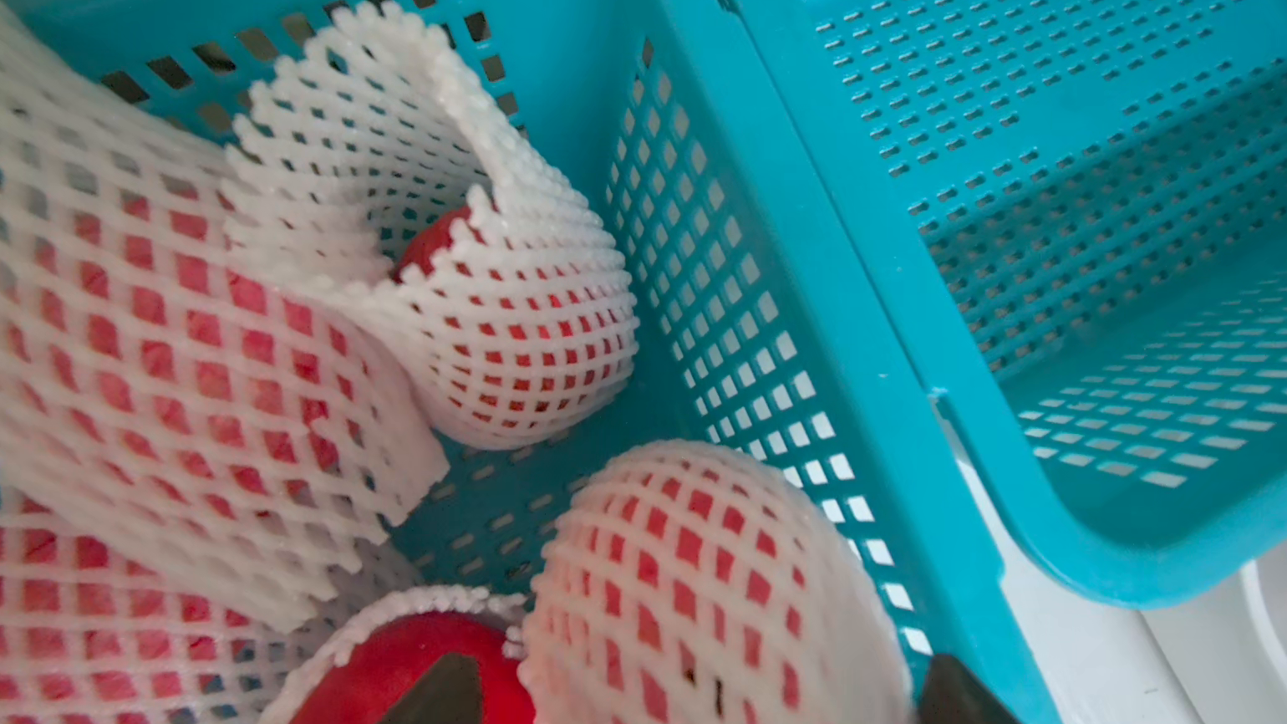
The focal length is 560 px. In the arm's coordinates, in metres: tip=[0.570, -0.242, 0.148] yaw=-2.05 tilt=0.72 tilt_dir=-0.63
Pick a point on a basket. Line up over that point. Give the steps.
Basket: at (1140, 89)
Going straight down, the gripper lands at: (700, 680)
Error right in the picture ≈ 0.231 m
Error up in the picture ≈ 0.212 m
Picture right, in the arm's axes = (cos(yaw), sin(yaw)) = (cos(-2.05), sin(-2.05)) = (-0.461, -0.887)
Picture up, in the arm's axes = (-sin(yaw), cos(yaw)) = (0.887, -0.461)
Move = error right × picture right + error up × picture up = 0.231 × (-0.461, -0.887) + 0.212 × (0.887, -0.461) = (0.082, -0.303) m
New position = tip + move = (0.570, -0.242) + (0.082, -0.303) = (0.652, -0.545) m
Length of the move = √(0.082² + (-0.303)²) = 0.314 m
Lined up to begin with (within 0.02 m)? 0.314 ≥ 0.02, so no
